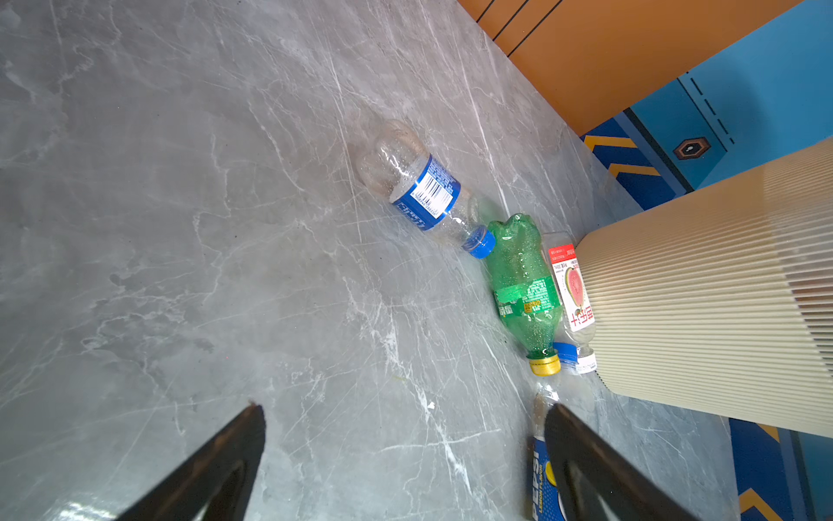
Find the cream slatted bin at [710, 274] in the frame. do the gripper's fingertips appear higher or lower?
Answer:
lower
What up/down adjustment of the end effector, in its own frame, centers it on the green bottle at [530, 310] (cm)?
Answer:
9.1 cm down
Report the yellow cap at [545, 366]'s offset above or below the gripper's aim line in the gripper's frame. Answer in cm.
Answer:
14.5 cm down
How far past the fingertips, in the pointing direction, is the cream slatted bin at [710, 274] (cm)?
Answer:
17.5 cm
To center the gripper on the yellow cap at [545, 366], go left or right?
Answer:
right
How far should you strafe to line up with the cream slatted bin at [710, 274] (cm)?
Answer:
29.1 cm right
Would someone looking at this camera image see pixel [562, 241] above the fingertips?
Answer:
yes
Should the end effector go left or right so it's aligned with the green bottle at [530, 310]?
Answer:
right
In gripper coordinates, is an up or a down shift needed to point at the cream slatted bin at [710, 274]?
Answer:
down
